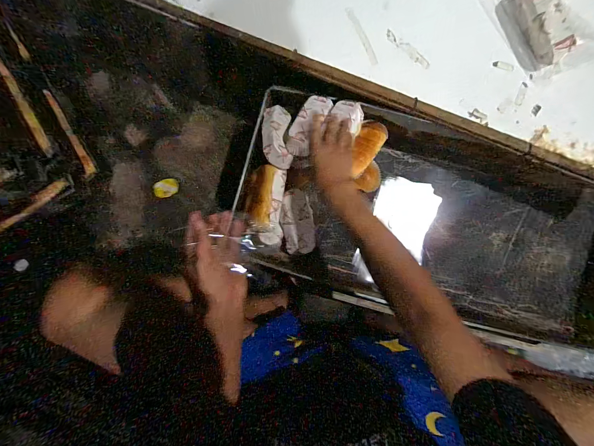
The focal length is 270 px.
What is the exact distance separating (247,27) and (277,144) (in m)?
0.226

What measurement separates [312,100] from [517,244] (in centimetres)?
56.6

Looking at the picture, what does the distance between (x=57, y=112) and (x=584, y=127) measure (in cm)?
80.2

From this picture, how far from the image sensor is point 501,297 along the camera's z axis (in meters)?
0.615

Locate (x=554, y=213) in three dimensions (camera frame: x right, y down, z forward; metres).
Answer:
(0.580, -0.021, 0.614)

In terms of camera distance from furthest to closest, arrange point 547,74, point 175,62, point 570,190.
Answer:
point 570,190 > point 547,74 > point 175,62

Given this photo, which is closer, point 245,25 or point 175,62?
point 175,62

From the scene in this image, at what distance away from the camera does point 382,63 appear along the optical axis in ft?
1.634

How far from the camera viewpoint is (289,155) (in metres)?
0.524

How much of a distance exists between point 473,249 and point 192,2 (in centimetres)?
78.0

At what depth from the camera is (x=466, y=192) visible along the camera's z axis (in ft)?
2.037

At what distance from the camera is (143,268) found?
0.374 m

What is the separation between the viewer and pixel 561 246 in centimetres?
61.7

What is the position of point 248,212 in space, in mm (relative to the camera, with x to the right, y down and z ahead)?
(-101, -21, 571)

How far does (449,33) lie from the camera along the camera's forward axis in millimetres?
502

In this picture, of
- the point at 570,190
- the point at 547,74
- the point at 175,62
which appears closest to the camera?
the point at 175,62

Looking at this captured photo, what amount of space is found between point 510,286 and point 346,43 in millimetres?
627

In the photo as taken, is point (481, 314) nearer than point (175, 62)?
No

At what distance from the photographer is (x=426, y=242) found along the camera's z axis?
2.039 feet

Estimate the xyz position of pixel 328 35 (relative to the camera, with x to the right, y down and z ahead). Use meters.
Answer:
(0.060, -0.355, 0.517)

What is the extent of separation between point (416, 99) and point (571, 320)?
590 millimetres

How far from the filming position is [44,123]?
0.874ft

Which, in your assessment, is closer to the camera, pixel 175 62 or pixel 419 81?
pixel 175 62
